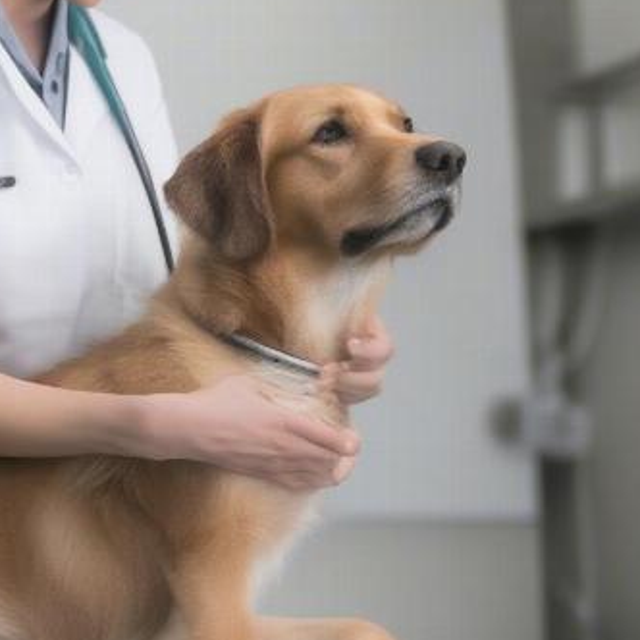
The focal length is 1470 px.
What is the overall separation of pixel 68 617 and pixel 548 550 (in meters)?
1.63

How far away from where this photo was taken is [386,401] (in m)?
2.35

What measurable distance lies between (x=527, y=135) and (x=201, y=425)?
1.62 meters

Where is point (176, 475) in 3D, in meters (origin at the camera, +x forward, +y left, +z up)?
(1.08, 0.11, -0.11)

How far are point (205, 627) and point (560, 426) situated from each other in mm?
1526

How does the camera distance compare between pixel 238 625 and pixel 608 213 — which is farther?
pixel 608 213

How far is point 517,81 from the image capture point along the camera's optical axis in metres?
2.51

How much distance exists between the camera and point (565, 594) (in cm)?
258

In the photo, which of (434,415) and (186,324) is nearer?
(186,324)

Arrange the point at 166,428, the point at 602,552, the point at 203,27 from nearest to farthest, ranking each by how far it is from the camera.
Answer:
1. the point at 166,428
2. the point at 203,27
3. the point at 602,552

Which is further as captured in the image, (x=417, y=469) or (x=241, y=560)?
(x=417, y=469)

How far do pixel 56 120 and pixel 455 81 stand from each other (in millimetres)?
1210

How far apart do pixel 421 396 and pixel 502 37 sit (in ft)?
2.01

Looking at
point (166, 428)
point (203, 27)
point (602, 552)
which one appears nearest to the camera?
point (166, 428)

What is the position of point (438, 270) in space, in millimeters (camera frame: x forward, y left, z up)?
(2398, -192, 80)

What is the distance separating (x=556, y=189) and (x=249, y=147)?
1.45m

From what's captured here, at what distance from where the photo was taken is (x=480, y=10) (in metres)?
2.43

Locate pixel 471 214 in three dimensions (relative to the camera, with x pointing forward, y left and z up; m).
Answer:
(2.41, -0.25, 0.17)

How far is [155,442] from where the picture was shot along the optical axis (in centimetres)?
102

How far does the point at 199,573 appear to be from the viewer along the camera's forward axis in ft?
3.47

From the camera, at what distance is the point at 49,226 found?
1.24m

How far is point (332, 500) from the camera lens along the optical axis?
226 cm

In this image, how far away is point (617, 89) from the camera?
2585 millimetres
